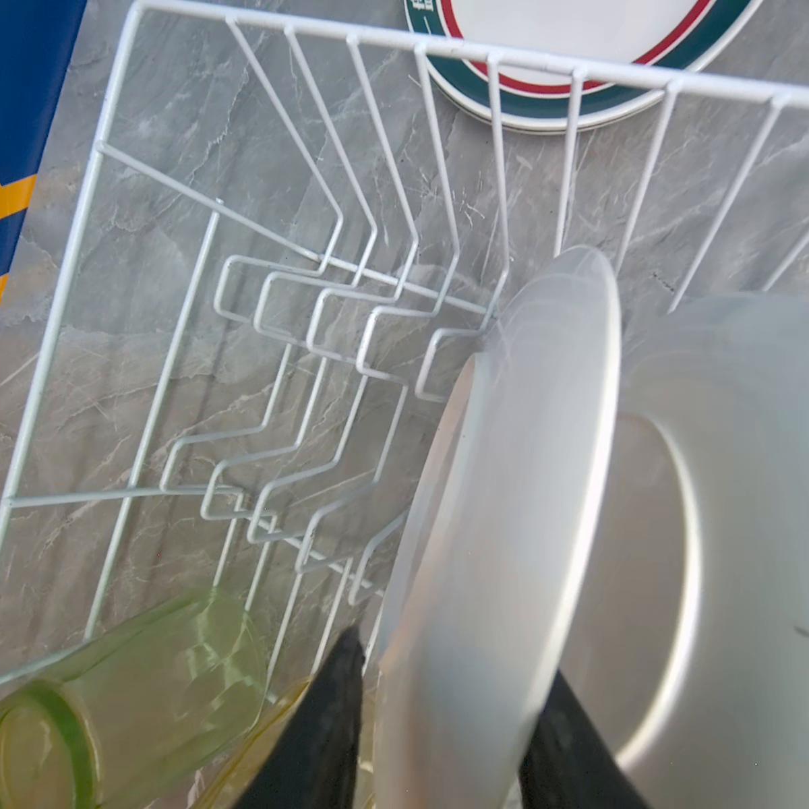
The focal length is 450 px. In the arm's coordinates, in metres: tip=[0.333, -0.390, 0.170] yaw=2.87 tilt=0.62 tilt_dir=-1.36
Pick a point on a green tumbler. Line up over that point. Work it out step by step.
Green tumbler: at (131, 712)
Where the gripper would land: (523, 523)
Error right in the picture: about -0.155 m
Error up in the picture: about -0.066 m
Picture right, in the arm's axes = (cos(yaw), sin(yaw)) = (cos(2.87), sin(2.87)) = (-0.963, 0.268)
Picture up, in the arm's axes = (-sin(yaw), cos(yaw)) = (-0.268, -0.963)
Move = error right * picture right + error up * picture up = -0.155 * (-0.963, 0.268) + (-0.066) * (-0.268, -0.963) = (0.167, 0.022) m
Goal = tip + move = (0.333, -0.390) + (0.167, 0.022) = (0.500, -0.368) m
Length of the move = sqrt(0.167^2 + 0.022^2) = 0.168 m
Lined up to begin with (within 0.02 m)? 0.168 >= 0.02, so no
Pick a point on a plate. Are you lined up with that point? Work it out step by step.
Plate: at (648, 32)
Where the gripper would land: (523, 523)
Error right in the picture: about 0.067 m
Error up in the picture: about 0.222 m
Picture right, in the arm's axes = (cos(yaw), sin(yaw)) = (cos(2.87), sin(2.87)) = (-0.963, 0.268)
Picture up, in the arm's axes = (-sin(yaw), cos(yaw)) = (-0.268, -0.963)
Move = error right * picture right + error up * picture up = 0.067 * (-0.963, 0.268) + 0.222 * (-0.268, -0.963) = (-0.124, -0.196) m
Goal = tip + move = (0.333, -0.390) + (-0.124, -0.196) = (0.209, -0.586) m
Length of the move = sqrt((-0.124)^2 + (-0.196)^2) = 0.232 m
Lined up (within 0.02 m)? 0.232 >= 0.02, so no
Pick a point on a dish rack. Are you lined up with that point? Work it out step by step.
Dish rack: at (334, 284)
Where the gripper would land: (523, 523)
Error right in the picture: about -0.111 m
Error up in the picture: about 0.129 m
Picture right, in the arm's axes = (cos(yaw), sin(yaw)) = (cos(2.87), sin(2.87)) = (-0.963, 0.268)
Picture up, in the arm's axes = (-sin(yaw), cos(yaw)) = (-0.268, -0.963)
Move = error right * picture right + error up * picture up = -0.111 * (-0.963, 0.268) + 0.129 * (-0.268, -0.963) = (0.072, -0.154) m
Goal = tip + move = (0.333, -0.390) + (0.072, -0.154) = (0.405, -0.544) m
Length of the move = sqrt(0.072^2 + (-0.154)^2) = 0.170 m
Lined up (within 0.02 m)? 0.170 >= 0.02, so no
